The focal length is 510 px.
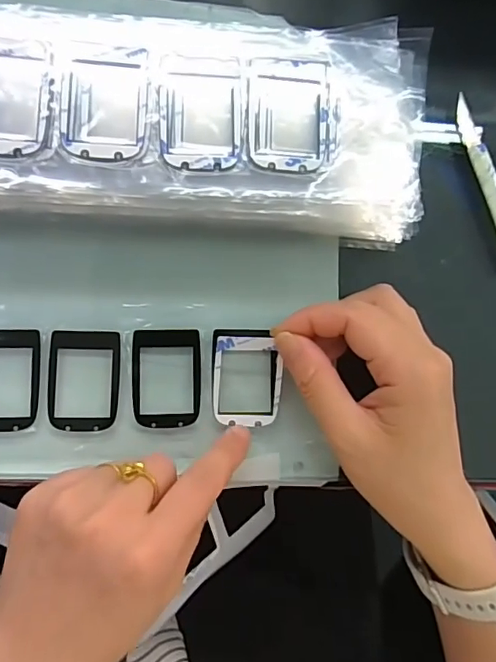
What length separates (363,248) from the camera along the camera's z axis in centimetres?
30.2

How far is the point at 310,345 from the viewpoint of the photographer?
0.26 meters

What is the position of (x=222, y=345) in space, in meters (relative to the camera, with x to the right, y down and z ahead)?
(-0.013, 0.007, 0.265)

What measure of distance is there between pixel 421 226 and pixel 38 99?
21.8 cm

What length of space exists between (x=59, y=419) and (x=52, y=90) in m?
0.16

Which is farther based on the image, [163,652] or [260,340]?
[163,652]

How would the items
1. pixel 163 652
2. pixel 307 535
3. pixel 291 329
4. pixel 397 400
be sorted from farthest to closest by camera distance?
pixel 307 535
pixel 163 652
pixel 291 329
pixel 397 400

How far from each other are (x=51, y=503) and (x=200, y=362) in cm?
9.9

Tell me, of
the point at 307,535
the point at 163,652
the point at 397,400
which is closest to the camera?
the point at 397,400

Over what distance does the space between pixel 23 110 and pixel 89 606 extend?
204mm

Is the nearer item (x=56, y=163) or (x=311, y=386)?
(x=56, y=163)

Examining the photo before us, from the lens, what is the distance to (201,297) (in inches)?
11.04

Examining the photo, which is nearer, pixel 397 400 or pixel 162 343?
pixel 397 400

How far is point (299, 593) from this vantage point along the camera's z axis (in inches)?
16.89

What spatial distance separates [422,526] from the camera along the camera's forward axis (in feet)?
0.81

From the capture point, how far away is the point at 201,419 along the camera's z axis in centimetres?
27.7

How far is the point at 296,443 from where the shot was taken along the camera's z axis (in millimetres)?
294

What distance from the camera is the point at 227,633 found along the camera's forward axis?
1.251 feet

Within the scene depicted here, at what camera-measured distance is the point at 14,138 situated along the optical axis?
0.675 ft

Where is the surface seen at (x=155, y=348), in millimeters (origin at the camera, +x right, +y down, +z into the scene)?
(-49, 9, 275)

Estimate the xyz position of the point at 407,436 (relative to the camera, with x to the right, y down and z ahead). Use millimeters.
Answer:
(69, 45, 232)

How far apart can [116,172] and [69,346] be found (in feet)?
0.33

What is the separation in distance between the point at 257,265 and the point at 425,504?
0.466 ft
